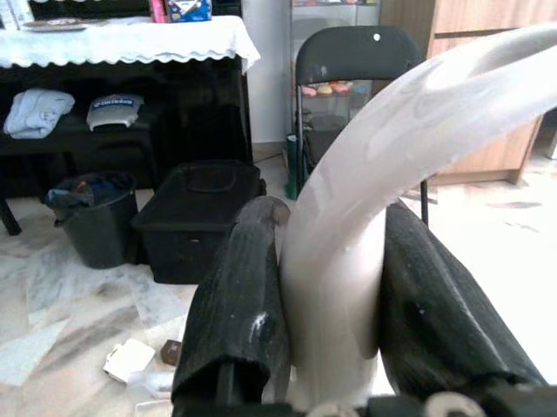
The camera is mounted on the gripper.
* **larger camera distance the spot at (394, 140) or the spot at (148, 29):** The spot at (148, 29)
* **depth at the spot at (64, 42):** 110 cm
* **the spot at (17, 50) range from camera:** 111 cm
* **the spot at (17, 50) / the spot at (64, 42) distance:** 15 cm
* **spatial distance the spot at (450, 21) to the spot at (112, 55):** 116 cm
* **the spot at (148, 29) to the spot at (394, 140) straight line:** 123 cm
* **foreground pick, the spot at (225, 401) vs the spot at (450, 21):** The spot at (225, 401)
